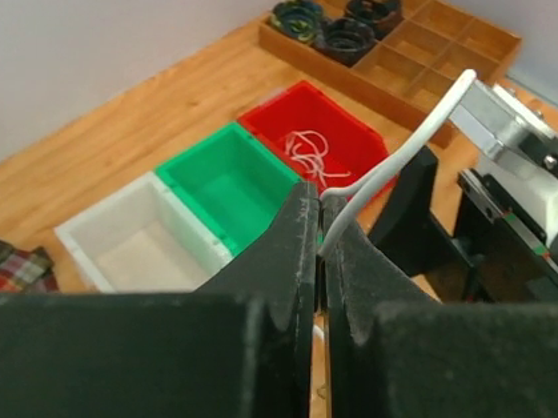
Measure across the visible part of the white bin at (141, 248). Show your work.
Actual size: about 12.2 cm
Edge pixels: (86, 281), (194, 217)
Apparent size = sqrt((194 - 86)^2 + (281 - 217)^2) = 126 px
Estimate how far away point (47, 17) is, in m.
0.681
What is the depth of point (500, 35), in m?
0.950
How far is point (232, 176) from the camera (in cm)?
74.9
